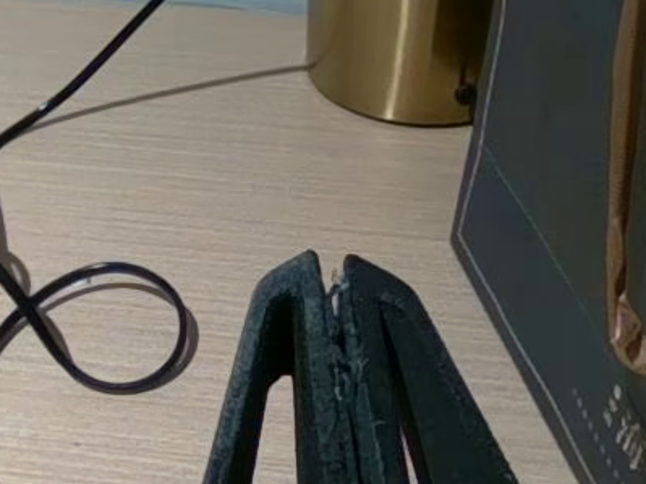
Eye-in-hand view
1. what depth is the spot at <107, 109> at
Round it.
Roughly 0.57 meters
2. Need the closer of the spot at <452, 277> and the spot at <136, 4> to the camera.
The spot at <452, 277>
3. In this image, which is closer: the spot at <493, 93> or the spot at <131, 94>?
The spot at <493, 93>
